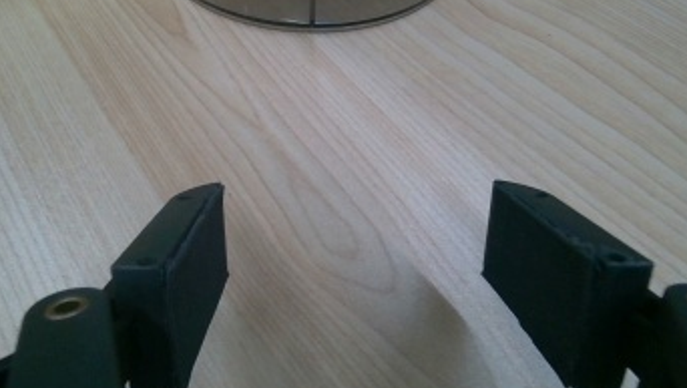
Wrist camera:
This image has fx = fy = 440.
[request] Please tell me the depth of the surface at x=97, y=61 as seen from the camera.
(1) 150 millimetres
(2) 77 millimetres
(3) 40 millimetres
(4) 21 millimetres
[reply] 1
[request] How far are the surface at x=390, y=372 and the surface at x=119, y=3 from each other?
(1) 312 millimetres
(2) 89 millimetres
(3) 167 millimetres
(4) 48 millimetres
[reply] 3
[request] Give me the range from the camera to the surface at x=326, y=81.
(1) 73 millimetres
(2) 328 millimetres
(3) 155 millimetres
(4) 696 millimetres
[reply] 3
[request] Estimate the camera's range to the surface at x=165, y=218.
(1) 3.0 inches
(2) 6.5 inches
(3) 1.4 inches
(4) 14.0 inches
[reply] 1
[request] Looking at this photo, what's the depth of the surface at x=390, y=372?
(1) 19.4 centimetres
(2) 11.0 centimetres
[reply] 2
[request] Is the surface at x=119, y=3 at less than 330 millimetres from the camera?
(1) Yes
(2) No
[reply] 1
